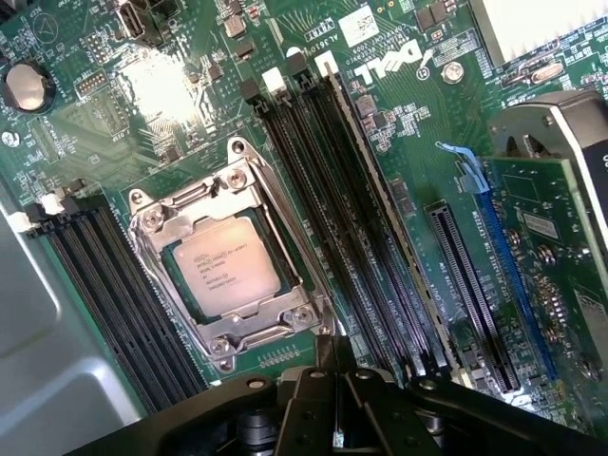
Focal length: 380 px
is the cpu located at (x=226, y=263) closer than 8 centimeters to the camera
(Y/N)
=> N.
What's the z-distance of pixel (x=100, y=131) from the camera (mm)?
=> 174 millimeters.
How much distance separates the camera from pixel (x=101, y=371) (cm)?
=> 20.1 centimeters.
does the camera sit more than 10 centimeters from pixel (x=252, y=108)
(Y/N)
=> Y.
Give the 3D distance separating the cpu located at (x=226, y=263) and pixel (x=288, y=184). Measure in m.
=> 0.046 meters.
